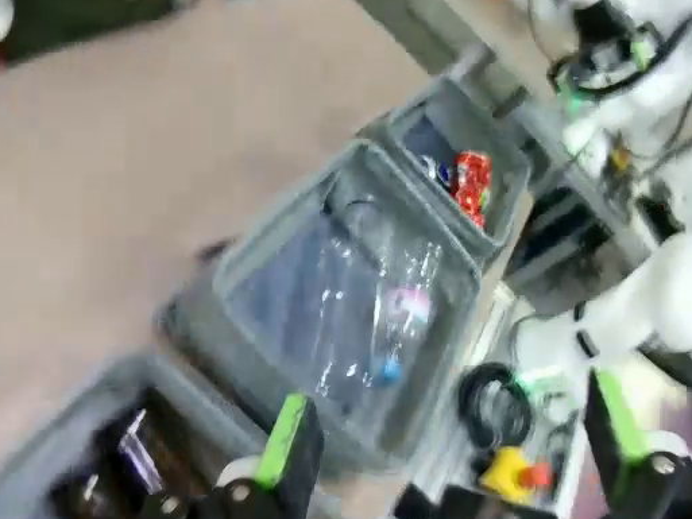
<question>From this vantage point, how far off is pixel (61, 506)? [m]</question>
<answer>0.248 m</answer>
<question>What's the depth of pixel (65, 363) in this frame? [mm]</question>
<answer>332 mm</answer>
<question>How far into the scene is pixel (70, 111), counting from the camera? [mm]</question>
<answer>431 mm</answer>
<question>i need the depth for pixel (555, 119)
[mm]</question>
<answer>1719 mm</answer>
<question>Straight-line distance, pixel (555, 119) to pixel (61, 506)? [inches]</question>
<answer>75.1 in</answer>
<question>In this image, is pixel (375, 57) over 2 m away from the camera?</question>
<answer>no</answer>
